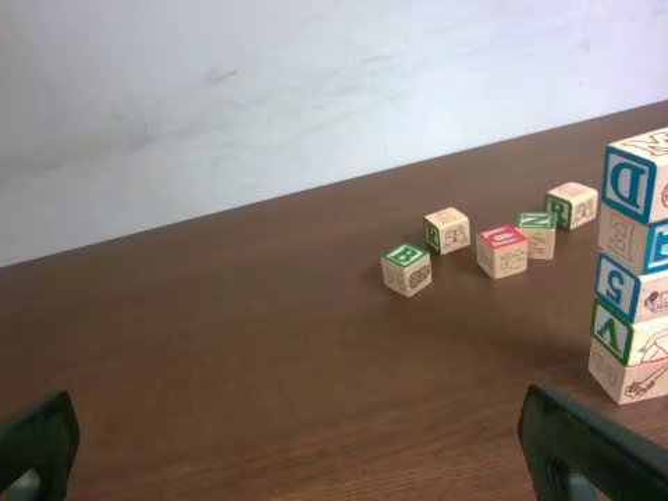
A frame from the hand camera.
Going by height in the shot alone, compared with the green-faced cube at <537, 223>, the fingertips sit lower.
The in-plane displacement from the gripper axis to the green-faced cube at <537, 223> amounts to 0.198 metres to the right and 0.073 metres down.
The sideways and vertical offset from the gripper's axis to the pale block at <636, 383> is 0.188 metres to the right and 0.104 metres down.
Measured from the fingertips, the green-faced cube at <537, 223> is 0.351 metres away.
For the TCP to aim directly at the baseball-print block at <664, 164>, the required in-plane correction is 0.147 metres to the right and 0.024 metres up.
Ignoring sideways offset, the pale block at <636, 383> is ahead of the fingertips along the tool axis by 0.122 metres.
